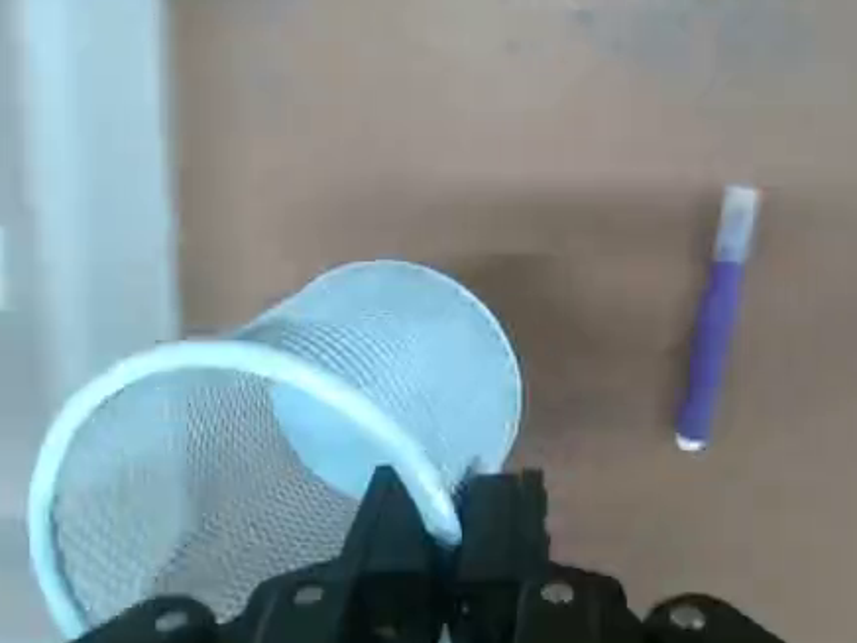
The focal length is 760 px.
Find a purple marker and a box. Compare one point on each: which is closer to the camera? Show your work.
Purple marker: at (718, 333), depth ≈ 36.1 cm
Box: at (91, 146), depth ≈ 29.6 cm
Comparison: 29.6 < 36.1
Closer to the camera: box
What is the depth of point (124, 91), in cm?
32.2
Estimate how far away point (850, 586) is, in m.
0.39
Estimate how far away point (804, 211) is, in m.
0.35
